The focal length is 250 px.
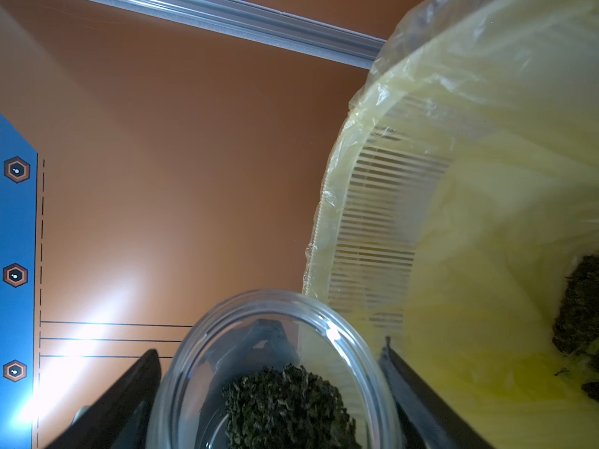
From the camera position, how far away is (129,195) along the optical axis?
490 mm

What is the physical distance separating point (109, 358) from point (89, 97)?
522mm

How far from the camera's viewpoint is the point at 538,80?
0.11 metres

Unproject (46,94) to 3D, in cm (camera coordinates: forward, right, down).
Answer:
(42.3, -48.8, -23.4)

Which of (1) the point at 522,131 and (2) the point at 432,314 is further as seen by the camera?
(2) the point at 432,314

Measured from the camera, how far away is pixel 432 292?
270 millimetres

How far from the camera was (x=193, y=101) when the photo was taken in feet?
1.65

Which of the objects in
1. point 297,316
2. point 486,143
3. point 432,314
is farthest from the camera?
point 432,314

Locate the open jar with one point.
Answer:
(267, 322)

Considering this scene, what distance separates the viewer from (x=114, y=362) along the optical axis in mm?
527

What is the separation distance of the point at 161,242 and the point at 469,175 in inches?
21.16

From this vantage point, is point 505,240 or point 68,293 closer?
point 505,240

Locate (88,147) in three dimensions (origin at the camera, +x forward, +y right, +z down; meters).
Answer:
(0.456, -0.427, -0.145)

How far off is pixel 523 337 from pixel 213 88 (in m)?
0.60

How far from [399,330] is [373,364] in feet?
0.64

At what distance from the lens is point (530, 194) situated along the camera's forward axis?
24.6 centimetres

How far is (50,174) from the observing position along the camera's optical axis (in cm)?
44.1

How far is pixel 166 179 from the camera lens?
507 mm
